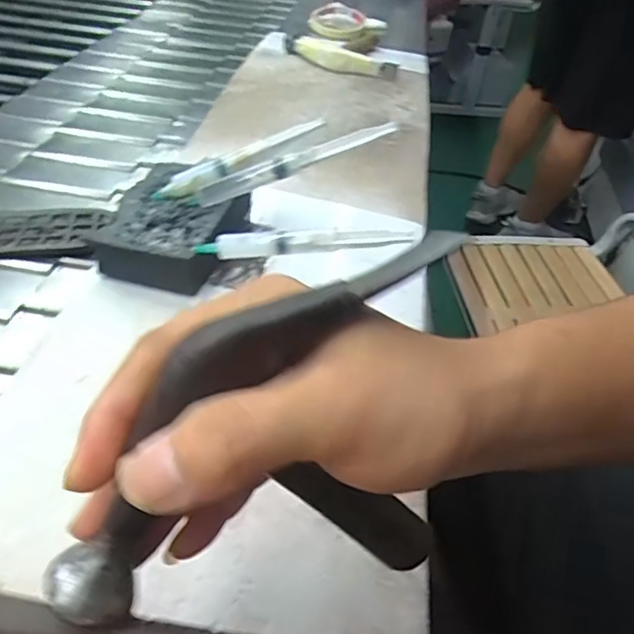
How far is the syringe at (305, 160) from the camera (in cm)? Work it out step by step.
Opposite edges: (195, 200), (399, 123)
Real size ≈ 16.6 cm
Size in pixels = √((399 − 195)² + (200 − 123)²) = 218 px
Focal length ≈ 550 px
Depth = focal length × real size ÷ size in pixels = 550 × 16.6 ÷ 218 = 41.9 cm
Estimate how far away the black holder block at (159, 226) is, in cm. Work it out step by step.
Opposite edges: (188, 164), (107, 277)
Real size ≈ 10.9 cm
Size in pixels = √((188 − 107)² + (277 − 164)²) = 139 px
Depth = focal length × real size ÷ size in pixels = 550 × 10.9 ÷ 139 = 43.1 cm
